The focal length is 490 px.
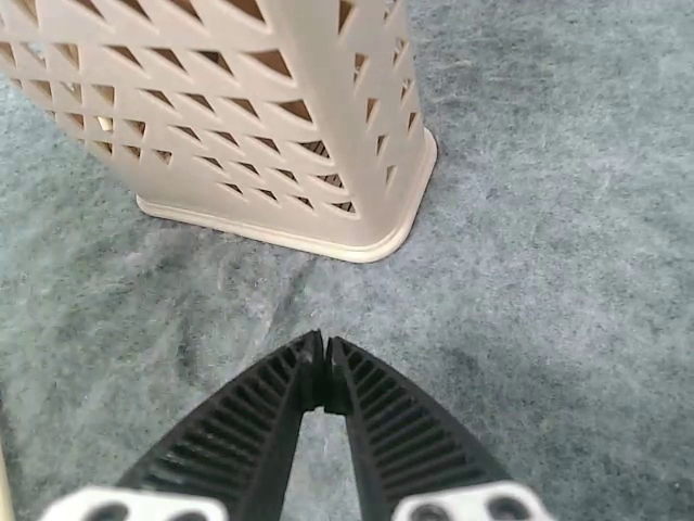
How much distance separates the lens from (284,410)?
10.0 centimetres

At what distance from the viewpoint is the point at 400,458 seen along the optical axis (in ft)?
0.288

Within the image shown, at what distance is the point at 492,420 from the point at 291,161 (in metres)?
0.106

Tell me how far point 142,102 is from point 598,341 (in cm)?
16.7

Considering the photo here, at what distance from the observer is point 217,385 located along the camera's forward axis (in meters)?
0.189

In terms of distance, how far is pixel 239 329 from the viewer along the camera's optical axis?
0.198m

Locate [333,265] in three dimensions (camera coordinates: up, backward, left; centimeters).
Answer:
(-0.1, -20.2, 1.0)

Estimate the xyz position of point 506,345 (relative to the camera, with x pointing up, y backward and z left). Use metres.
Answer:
(-0.029, -0.170, -0.052)

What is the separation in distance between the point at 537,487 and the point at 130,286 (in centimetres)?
18.4

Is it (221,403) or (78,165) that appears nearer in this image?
(221,403)

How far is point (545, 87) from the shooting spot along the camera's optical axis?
0.217 metres

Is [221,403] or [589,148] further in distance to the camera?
[589,148]

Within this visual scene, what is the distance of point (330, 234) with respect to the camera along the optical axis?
0.193 meters

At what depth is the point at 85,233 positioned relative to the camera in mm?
247

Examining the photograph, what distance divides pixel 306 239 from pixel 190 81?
0.082 metres

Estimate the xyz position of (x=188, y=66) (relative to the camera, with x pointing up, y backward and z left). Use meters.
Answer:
(0.052, -0.131, 0.045)

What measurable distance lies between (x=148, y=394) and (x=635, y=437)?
0.568 ft

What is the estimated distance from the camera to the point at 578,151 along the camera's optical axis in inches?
7.79

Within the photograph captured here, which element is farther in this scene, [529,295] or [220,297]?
[220,297]

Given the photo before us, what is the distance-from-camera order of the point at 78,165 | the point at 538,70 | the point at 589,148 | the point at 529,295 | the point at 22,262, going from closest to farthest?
the point at 529,295, the point at 589,148, the point at 538,70, the point at 22,262, the point at 78,165

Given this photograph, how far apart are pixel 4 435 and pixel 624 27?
322 millimetres

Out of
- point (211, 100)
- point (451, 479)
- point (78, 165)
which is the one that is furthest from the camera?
point (78, 165)

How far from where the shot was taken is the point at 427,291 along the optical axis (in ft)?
0.610
